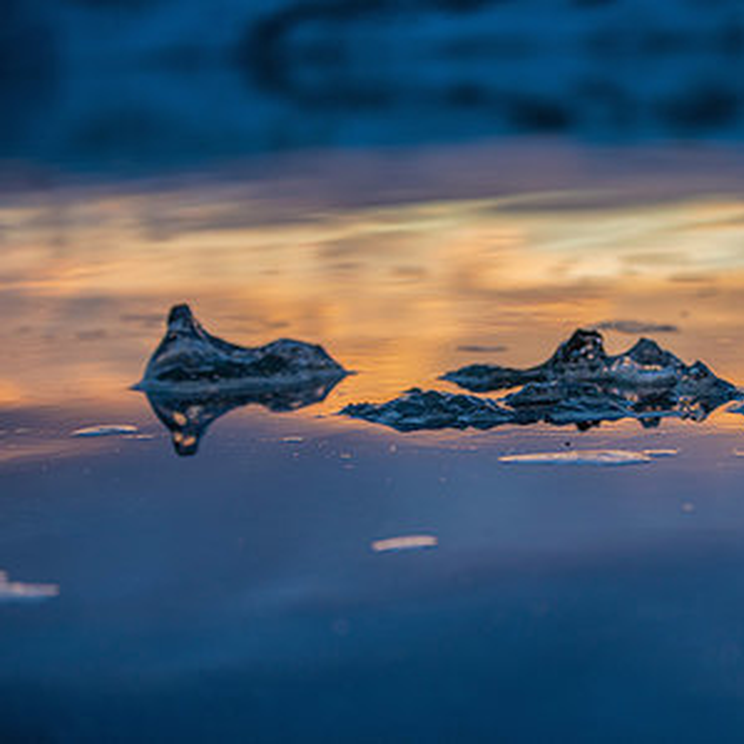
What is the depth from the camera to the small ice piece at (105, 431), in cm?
468.4
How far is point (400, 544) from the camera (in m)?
3.295
